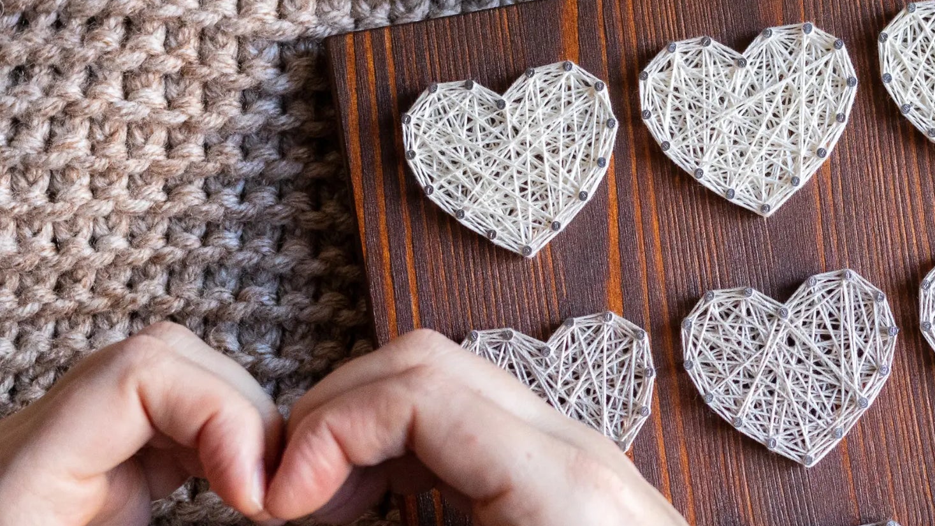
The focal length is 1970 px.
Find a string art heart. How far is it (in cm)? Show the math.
Location: (749, 110)
Edges: (647, 125), (853, 95)
Apparent span = sqrt((853 - 647)^2 + (125 - 95)^2) = 208 px
True span: about 6.0 cm
Distance = focal length * true span / apparent span = 1970 * 6.0 / 208 = 56.8 cm
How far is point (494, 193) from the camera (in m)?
0.56
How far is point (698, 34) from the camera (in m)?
0.57
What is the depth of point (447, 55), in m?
0.57
